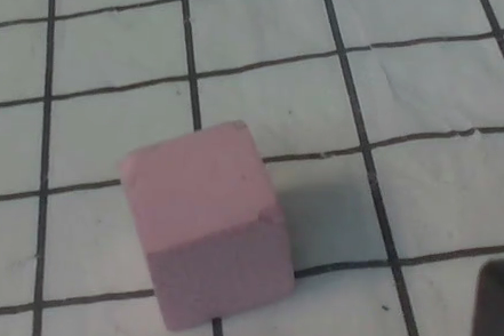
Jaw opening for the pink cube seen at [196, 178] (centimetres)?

3.4 cm.

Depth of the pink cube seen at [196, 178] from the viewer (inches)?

10.0 in.

